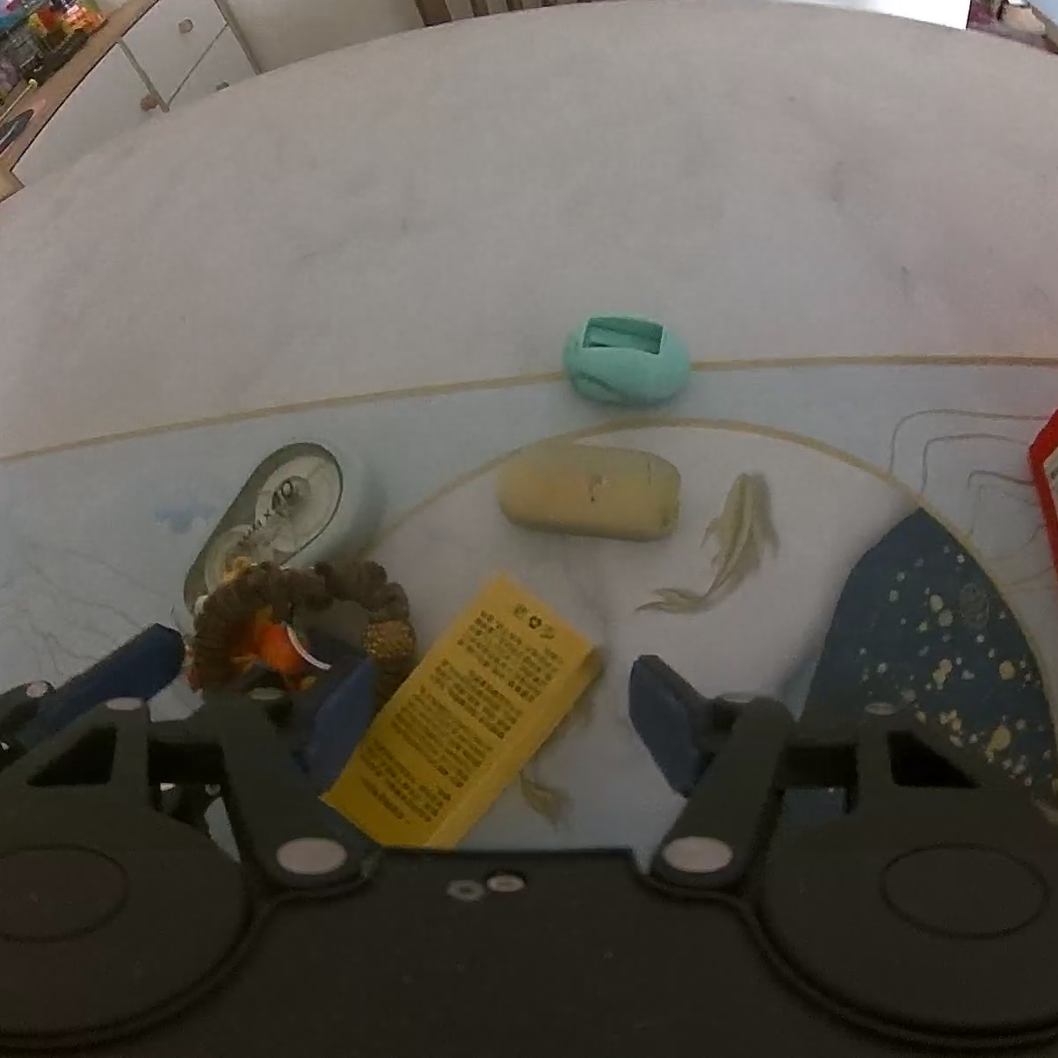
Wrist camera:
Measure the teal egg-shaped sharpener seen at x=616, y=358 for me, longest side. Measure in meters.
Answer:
0.039 m
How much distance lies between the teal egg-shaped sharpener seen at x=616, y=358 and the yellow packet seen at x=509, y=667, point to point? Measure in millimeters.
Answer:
97 mm
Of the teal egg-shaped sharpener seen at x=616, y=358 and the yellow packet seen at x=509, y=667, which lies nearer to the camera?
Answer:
the yellow packet
